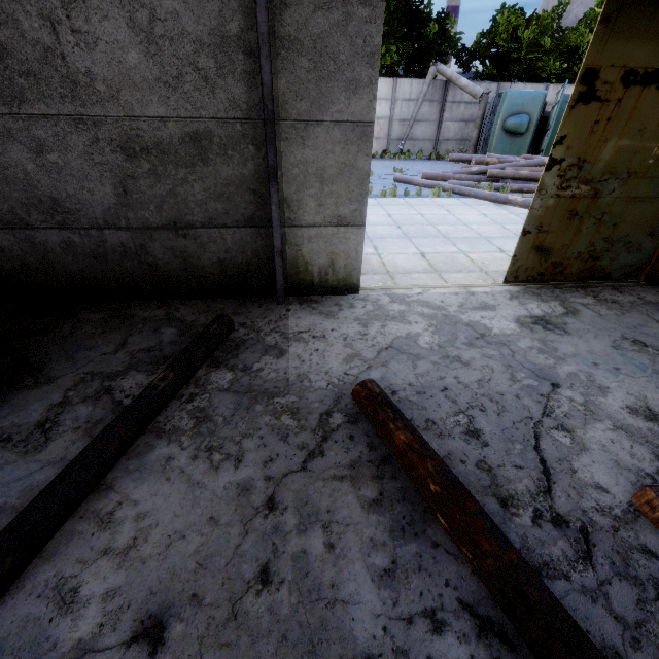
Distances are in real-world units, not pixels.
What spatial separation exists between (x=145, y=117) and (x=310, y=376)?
12.1 feet

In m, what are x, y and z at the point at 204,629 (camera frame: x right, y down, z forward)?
(-0.79, 1.90, 2.09)

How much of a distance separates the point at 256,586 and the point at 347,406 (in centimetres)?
178

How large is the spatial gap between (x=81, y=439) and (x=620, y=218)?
8.27 metres

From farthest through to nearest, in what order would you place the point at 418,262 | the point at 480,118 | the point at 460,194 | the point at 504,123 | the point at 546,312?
the point at 480,118 → the point at 504,123 → the point at 460,194 → the point at 418,262 → the point at 546,312

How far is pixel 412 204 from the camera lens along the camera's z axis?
432 inches

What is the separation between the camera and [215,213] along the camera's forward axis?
466 cm

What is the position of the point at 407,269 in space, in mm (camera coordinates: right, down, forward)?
(1605, -1244, 6805)

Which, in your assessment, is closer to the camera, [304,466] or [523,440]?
[304,466]

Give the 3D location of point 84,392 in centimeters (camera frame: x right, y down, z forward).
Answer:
(-273, 71, 368)

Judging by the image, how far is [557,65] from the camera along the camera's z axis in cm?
1870

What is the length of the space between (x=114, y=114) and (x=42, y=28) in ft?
2.87

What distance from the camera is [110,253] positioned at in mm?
4836

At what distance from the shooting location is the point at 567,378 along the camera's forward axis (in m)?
4.08

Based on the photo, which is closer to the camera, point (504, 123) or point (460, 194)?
point (460, 194)

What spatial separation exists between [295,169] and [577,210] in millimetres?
4656

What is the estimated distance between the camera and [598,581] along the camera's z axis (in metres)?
2.35

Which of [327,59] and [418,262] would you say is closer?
[327,59]

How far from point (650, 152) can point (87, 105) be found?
779cm

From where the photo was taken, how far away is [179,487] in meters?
2.83

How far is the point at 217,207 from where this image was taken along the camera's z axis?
15.1 ft

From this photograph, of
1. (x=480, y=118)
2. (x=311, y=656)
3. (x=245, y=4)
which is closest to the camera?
(x=311, y=656)

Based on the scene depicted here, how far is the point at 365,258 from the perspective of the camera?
7.18 metres
